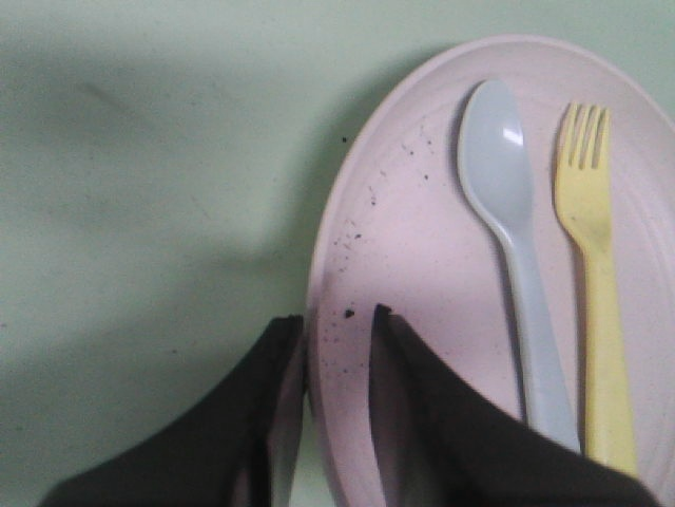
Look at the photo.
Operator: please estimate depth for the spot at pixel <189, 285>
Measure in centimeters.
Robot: The spot at pixel <189, 285> appears at a camera distance of 14.0 centimeters.
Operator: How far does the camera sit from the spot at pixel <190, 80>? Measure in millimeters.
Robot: Relative to the camera, the spot at pixel <190, 80> sits at a depth of 148 millimeters.
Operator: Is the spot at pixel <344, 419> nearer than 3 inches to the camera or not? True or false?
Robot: false
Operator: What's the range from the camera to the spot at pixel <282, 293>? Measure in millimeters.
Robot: Along the camera's viewing axis, the spot at pixel <282, 293> is 152 millimeters out.
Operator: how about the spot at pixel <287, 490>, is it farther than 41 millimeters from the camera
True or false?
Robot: true
